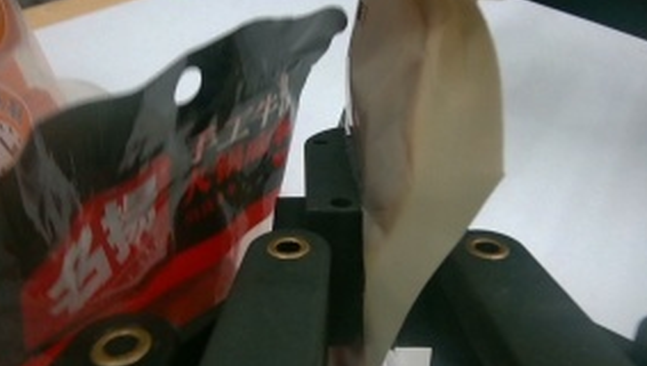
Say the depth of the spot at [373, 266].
78 mm

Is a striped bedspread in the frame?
no

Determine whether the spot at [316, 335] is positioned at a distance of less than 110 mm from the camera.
yes

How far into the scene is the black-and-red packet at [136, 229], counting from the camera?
109 mm

